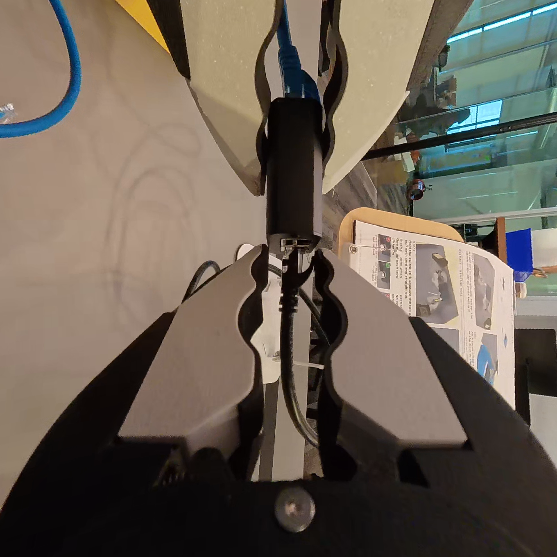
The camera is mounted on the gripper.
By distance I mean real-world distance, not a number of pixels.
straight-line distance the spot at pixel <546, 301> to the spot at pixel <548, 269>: 1374mm
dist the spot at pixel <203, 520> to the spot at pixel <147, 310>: 349mm
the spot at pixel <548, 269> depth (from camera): 2254mm
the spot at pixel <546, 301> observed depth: 3285mm
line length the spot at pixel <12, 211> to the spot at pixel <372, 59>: 287mm
